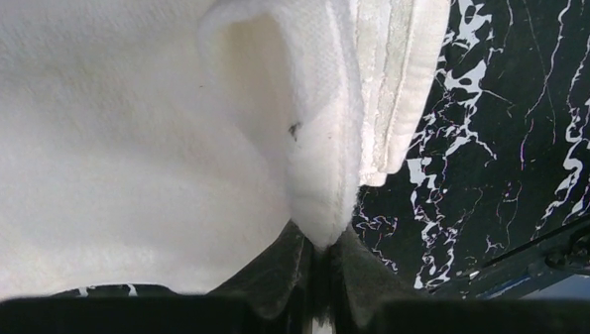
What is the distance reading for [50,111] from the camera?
178 mm

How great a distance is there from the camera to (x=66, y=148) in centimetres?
19.1

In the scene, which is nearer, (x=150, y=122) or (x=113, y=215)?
(x=150, y=122)

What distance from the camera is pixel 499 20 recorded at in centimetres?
21.6

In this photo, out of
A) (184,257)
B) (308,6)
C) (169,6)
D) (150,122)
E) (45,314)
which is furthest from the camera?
(184,257)

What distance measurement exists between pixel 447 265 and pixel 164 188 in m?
0.283

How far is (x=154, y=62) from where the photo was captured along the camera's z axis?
0.564 feet

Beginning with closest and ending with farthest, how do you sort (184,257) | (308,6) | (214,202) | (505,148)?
(308,6), (214,202), (184,257), (505,148)

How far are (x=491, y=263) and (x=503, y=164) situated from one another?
0.521 ft

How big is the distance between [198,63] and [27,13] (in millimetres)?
58

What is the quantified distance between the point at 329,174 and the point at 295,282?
0.131ft

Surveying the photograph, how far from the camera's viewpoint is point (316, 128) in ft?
0.365

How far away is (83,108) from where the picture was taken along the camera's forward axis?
0.180 metres

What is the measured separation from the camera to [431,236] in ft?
1.131

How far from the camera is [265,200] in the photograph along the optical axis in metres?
0.211

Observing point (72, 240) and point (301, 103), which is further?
point (72, 240)

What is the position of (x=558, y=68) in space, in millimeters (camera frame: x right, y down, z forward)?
(168, -62, 257)

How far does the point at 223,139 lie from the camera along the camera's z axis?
193mm

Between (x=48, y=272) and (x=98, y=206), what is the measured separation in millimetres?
52

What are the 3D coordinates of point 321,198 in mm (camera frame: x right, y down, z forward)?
(7, 8, 114)

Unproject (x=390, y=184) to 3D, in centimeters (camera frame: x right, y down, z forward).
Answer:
(6.3, 1.2, 28.0)

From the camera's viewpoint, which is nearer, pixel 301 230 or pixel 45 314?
pixel 45 314

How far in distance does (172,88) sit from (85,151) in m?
0.050
